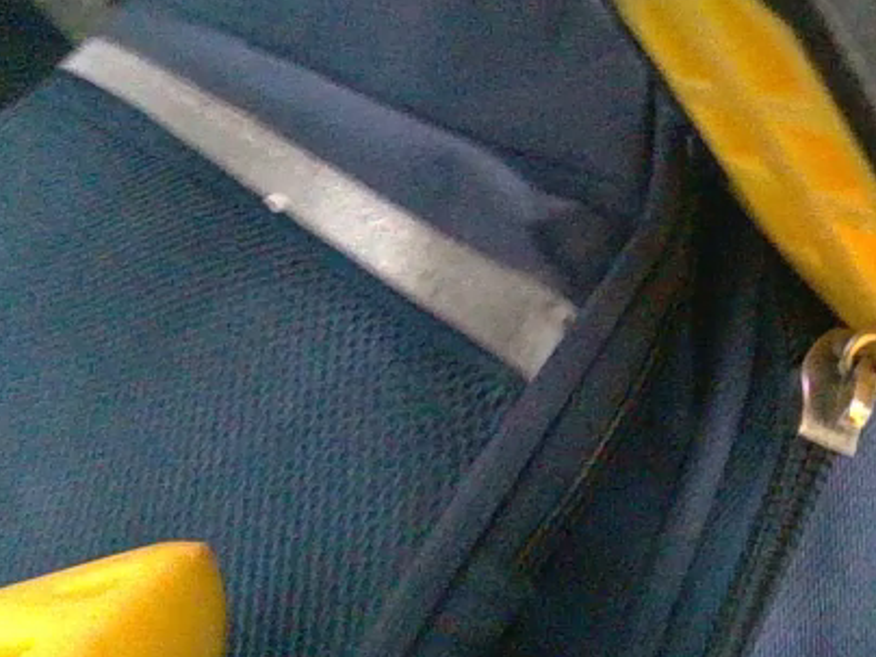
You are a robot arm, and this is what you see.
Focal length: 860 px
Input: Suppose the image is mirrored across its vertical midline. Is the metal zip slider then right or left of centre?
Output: Left
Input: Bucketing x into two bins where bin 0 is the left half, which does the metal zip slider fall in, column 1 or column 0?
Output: Column 1
